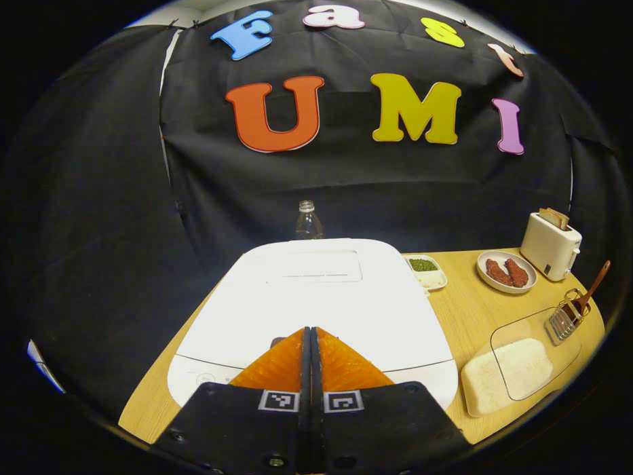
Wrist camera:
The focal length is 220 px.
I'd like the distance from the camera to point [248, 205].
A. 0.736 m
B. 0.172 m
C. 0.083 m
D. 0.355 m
A
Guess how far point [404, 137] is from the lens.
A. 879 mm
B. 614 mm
B
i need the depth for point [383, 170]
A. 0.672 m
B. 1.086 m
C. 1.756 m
A
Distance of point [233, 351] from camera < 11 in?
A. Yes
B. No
A
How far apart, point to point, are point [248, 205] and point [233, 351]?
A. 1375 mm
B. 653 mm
B
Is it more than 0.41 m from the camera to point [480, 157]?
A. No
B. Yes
B
